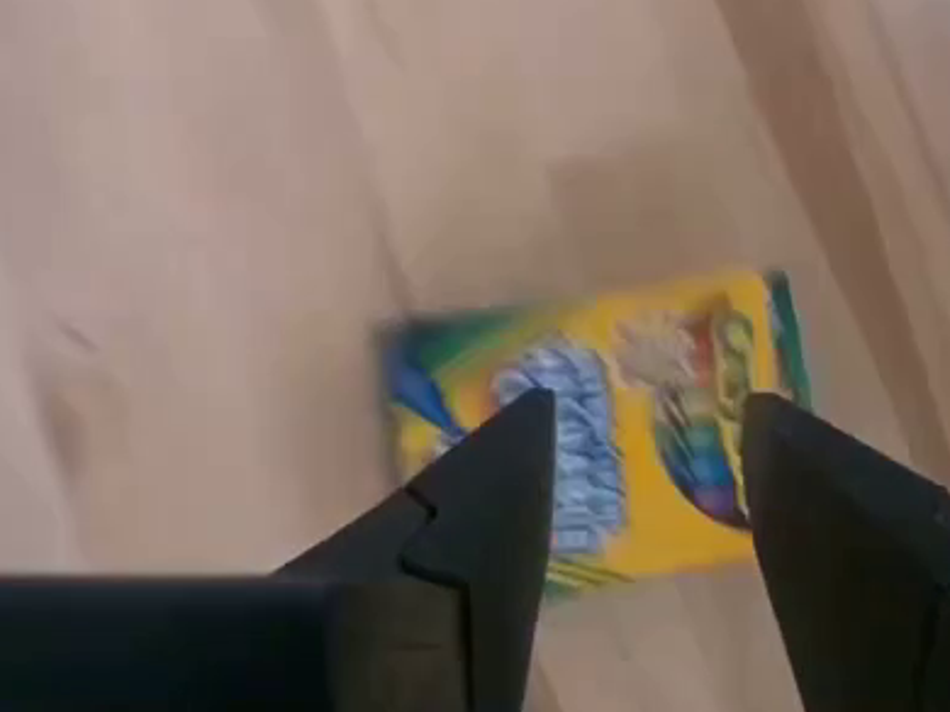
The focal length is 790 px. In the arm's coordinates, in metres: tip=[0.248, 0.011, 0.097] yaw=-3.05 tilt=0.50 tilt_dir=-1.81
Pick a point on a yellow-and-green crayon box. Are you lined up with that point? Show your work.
Yellow-and-green crayon box: at (654, 354)
Spot straight below the gripper: (575, 401)
Offset right in the picture ~ 0.019 m
Offset up in the picture ~ 0.011 m
Picture right, in the arm's axes = (cos(yaw), sin(yaw)) = (cos(-3.05), sin(-3.05)) = (-0.996, -0.091)
Picture up, in the arm's axes = (-sin(yaw), cos(yaw)) = (0.091, -0.996)
Move = offset right * picture right + offset up * picture up = 0.019 * (-0.996, -0.091) + 0.011 * (0.091, -0.996) = (-0.018, -0.013) m
Goal = tip + move = (0.248, 0.011) + (-0.018, -0.013) = (0.230, -0.002) m
Length of the move = sqrt((-0.018)**2 + (-0.013)**2) = 0.022 m
Lined up (within 0.02 m)? 0.022 >= 0.02, so no
